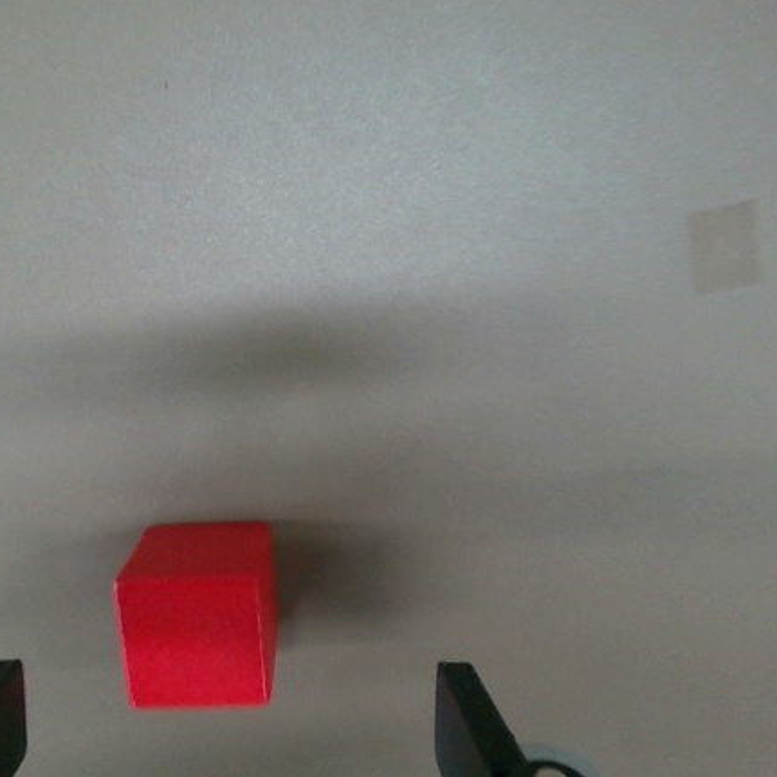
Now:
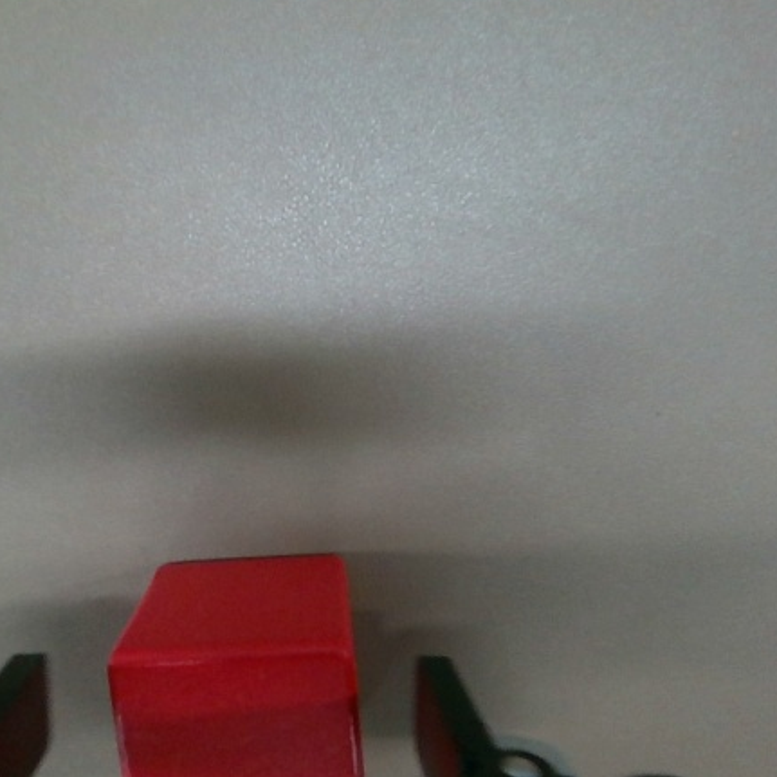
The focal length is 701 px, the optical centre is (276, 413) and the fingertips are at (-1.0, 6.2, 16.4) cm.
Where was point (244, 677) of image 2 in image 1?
[198, 592]
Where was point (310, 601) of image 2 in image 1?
[245, 548]
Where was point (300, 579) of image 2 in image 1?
[241, 535]
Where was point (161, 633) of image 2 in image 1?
[149, 565]
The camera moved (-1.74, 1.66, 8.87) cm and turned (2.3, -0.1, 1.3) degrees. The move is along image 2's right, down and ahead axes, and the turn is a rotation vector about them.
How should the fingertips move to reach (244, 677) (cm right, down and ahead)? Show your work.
Same point in image 1: (198, 592)
Lens distortion: small
Without the rotation = (198, 592) rotated by (-2.3, 0.1, -1.3) degrees = (203, 624)
Shift in y = 624 - 677 = -53 px
Pixels from centre = 624 - 413 = 211 px
Depth = (focal length * move down - pixels from centre * move ahead) / shift = (701 * 1.66 - 211 * 8.87) / (-53) = (1163.66 - 1871.57) / (-53) = -707.91 / (-53) = 13.4 cm
Right of the camera = (x - centre x) * depth / focal length = (244 - 276) * 13.4 / 701 = -0.6 cm
Down from the camera = (y - centre y) * depth / focal length = (677 - 413) * 13.4 / 701 = 5.0 cm
From the fingertips = (right, down, depth) - fingertips = (-0.6, 5.0, 13.4) - (-1.0, 6.2, 16.4) = (0.4, -1.2, -3.0) cm
Would the fingertips close on that exact spot? maybe
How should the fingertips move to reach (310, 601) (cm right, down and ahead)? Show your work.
Same point in image 1: (245, 548)
Lens distortion: small
Without the rotation = (245, 548) rotated by (-2.3, 0.1, -1.3) degrees = (249, 578)
Shift in x = 249 - 310 = -61 px
Pixels from centre = 249 - 276 = -27 px
Depth = (focal length * move right - pixels from centre * move ahead) / shift = (701 * (-1.74) - (-27) * 8.87) / (-61) = (-1219.74 - (-239.49)) / (-61) = -980.25 / (-61) = 16.1 cm
Right of the camera = (x - centre x) * depth / focal length = (310 - 276) * 16.1 / 701 = 0.8 cm
Down from the camera = (y - centre y) * depth / focal length = (601 - 413) * 16.1 / 701 = 4.3 cm
From the fingertips = (right, down, depth) - fingertips = (0.8, 4.3, 16.1) - (-1.0, 6.2, 16.4) = (1.8, -1.9, -0.3) cm
Would the fingertips close on that exact spot? no
